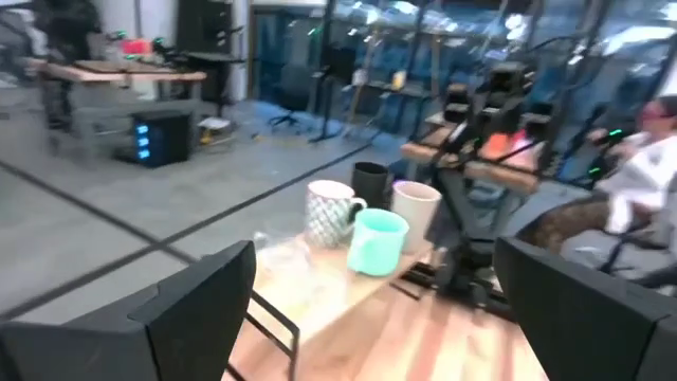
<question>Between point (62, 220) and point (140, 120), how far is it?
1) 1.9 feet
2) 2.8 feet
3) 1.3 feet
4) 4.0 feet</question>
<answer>4) 4.0 feet</answer>
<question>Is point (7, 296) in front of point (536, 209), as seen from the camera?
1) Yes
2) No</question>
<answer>1) Yes</answer>
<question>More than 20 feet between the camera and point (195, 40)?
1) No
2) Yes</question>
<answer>1) No</answer>
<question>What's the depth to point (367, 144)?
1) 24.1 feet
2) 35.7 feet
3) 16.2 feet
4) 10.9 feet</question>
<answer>3) 16.2 feet</answer>
